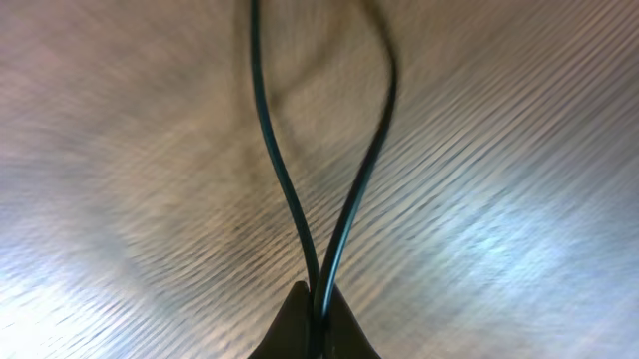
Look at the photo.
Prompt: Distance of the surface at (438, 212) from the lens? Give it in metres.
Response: The camera is 0.133 m from the surface at (438, 212).

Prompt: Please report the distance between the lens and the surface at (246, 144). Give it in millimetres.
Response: It's about 116 mm away.

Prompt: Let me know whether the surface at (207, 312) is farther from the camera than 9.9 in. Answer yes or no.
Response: no

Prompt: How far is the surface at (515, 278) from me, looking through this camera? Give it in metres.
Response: The surface at (515, 278) sits about 0.142 m away.

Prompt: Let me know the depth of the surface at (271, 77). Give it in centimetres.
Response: Depth: 11.7 cm.

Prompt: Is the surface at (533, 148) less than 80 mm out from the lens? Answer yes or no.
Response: no

